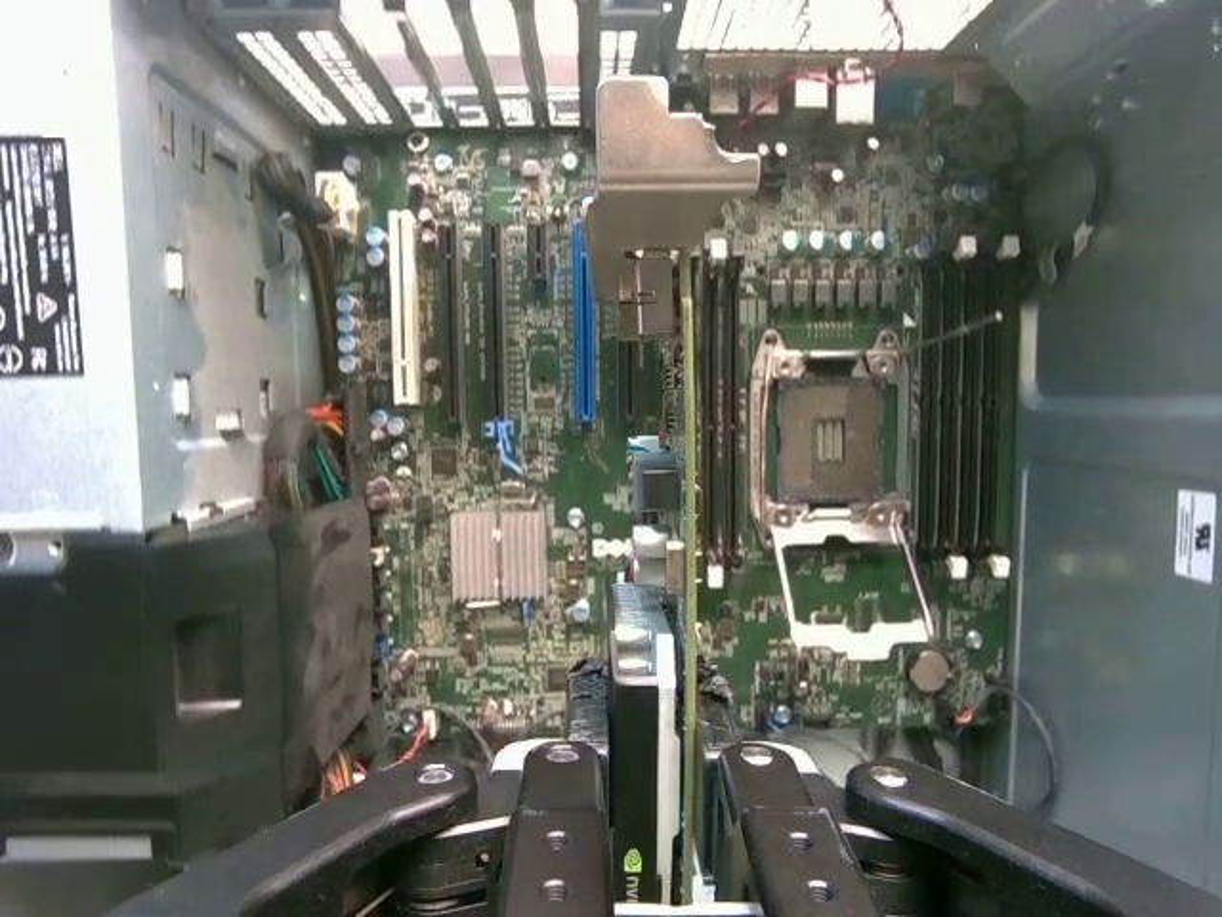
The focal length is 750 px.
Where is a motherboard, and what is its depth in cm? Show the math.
Pixel: (524, 482)
Edge pixels: (358, 451), (1013, 399)
Span in the image = √((1013 − 358)² + (451 − 399)²) = 657 px
True span ≈ 31.0 cm
Depth = focal length × true span / span in the image = 750 × 31.0 / 657 = 35.4 cm
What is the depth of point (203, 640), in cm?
22.5
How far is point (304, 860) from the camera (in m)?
0.08
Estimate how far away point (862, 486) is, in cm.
35.9
